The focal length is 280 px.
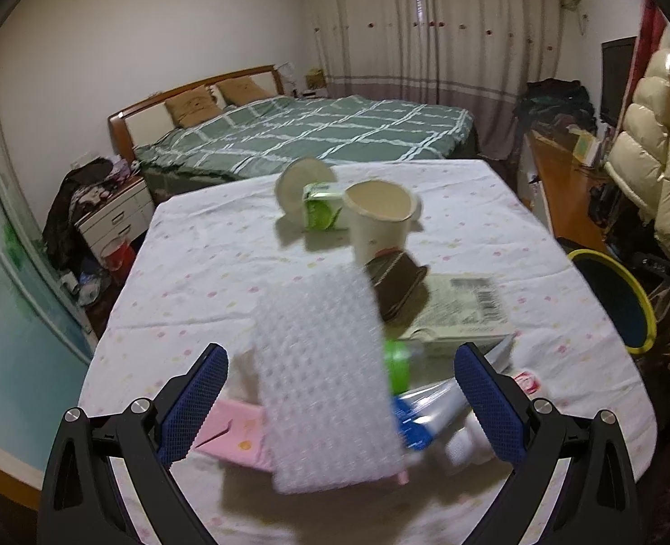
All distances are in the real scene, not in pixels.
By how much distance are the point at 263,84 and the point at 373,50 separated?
4.213 feet

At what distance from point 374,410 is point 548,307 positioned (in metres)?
0.241

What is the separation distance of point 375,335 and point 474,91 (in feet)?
10.080

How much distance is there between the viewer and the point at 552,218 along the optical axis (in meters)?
0.664

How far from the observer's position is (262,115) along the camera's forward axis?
199.9 centimetres

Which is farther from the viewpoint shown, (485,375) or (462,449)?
(462,449)

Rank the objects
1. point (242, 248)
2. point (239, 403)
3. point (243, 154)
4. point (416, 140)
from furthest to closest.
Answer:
point (243, 154)
point (416, 140)
point (242, 248)
point (239, 403)

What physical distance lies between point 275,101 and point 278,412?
269.5 cm

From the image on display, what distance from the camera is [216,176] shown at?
116.2 cm

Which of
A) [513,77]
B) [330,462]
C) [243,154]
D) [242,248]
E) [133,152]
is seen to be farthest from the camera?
[513,77]

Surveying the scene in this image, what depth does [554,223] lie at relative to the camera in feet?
2.118

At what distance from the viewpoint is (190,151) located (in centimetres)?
143.5

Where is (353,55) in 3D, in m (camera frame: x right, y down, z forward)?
(0.209, -2.513, 2.504)

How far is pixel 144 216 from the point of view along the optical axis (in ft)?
5.277

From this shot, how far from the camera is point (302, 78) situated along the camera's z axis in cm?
287.0

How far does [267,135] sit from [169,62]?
56.01 inches

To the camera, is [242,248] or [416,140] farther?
[416,140]

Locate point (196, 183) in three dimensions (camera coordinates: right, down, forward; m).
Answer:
(-0.709, -0.456, 1.246)

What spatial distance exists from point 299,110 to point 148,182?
129.8cm

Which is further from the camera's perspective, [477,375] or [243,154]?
[243,154]

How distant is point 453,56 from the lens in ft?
6.604

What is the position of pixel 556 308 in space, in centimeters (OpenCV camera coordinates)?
(24.0, 3.9, 22.9)

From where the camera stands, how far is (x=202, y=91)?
182.3 centimetres
